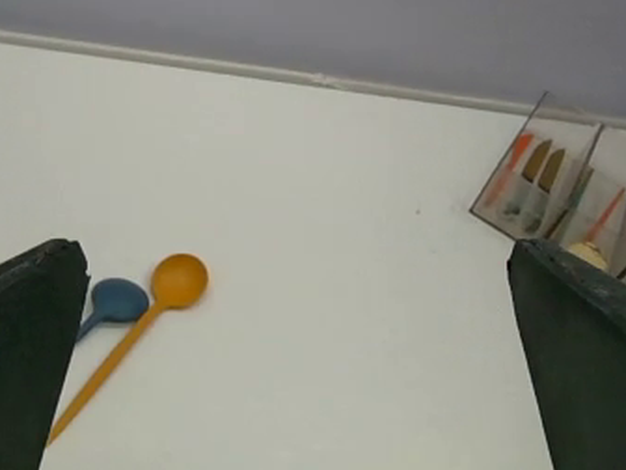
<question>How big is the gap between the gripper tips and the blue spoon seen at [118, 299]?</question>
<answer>40.4 cm.</answer>
